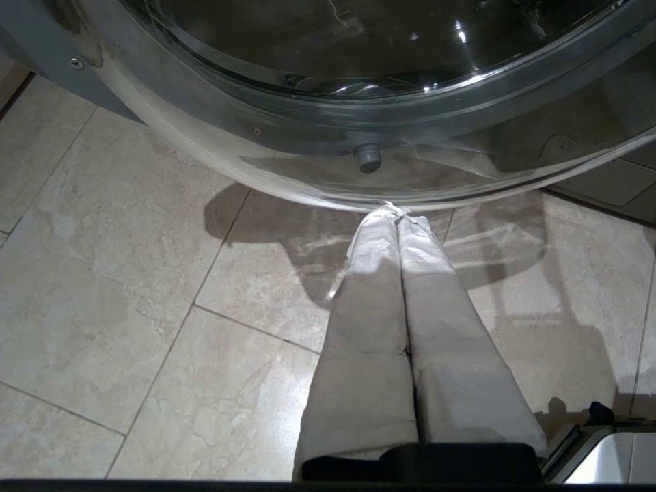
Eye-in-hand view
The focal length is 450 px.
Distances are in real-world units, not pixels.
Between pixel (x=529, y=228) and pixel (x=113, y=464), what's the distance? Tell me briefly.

720 mm

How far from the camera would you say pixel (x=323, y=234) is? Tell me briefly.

730 mm.

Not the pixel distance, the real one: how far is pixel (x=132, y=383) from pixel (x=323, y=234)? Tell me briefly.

Best guess: 363 mm.

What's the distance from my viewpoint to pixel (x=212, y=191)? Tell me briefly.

Looks like 766 mm.

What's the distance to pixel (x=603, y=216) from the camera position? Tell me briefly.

Approximately 714 mm.

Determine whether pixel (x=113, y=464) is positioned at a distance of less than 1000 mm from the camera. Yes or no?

yes

